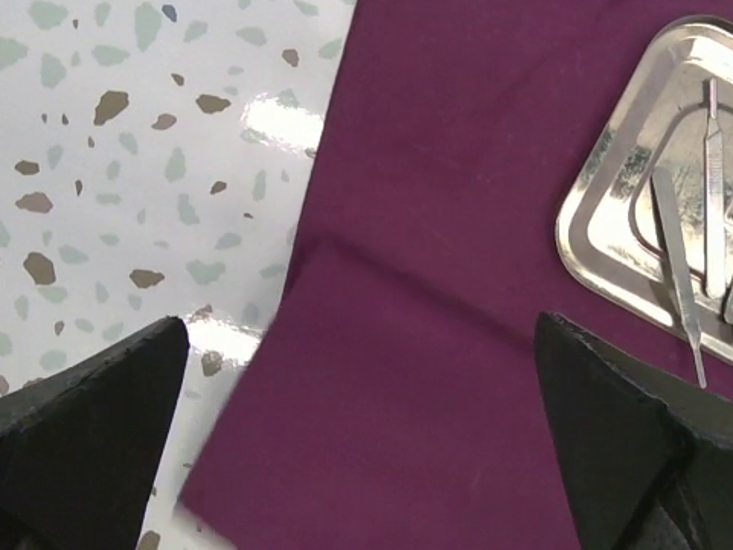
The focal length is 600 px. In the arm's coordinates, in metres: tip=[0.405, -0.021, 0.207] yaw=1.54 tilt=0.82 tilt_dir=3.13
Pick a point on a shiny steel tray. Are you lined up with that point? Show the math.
Shiny steel tray: pixel (608, 244)
Spot straight below the gripper: (379, 261)
Offset right in the picture ≈ 0.130 m
Offset up in the picture ≈ 0.011 m
Picture right, in the arm's axes = (cos(yaw), sin(yaw)) = (cos(1.54), sin(1.54)) = (0.031, 1.000)
Picture up, in the arm's axes = (-sin(yaw), cos(yaw)) = (-1.000, 0.031)
Move = offset right · picture right + offset up · picture up = 0.130 · (0.031, 1.000) + 0.011 · (-1.000, 0.031) = (-0.007, 0.130) m
Target = tip + move = (0.405, -0.021) + (-0.007, 0.130) = (0.398, 0.109) m
Length of the move = √((-0.007)² + 0.130²) = 0.130 m
Lined up (within 0.02 m)? 0.130 ≥ 0.02, so no
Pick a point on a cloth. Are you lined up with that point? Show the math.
Cloth: pixel (511, 8)
Spot straight below the gripper: (379, 261)
Offset right in the picture ≈ 0.073 m
Offset up in the picture ≈ 0.143 m
Picture right, in the arm's axes = (cos(yaw), sin(yaw)) = (cos(1.54), sin(1.54)) = (0.031, 1.000)
Picture up, in the arm's axes = (-sin(yaw), cos(yaw)) = (-1.000, 0.031)
Move = offset right · picture right + offset up · picture up = 0.073 · (0.031, 1.000) + 0.143 · (-1.000, 0.031) = (-0.141, 0.077) m
Target = tip + move = (0.405, -0.021) + (-0.141, 0.077) = (0.264, 0.056) m
Length of the move = √((-0.141)² + 0.077²) = 0.161 m
Lined up (within 0.02 m)? 0.161 ≥ 0.02, so no
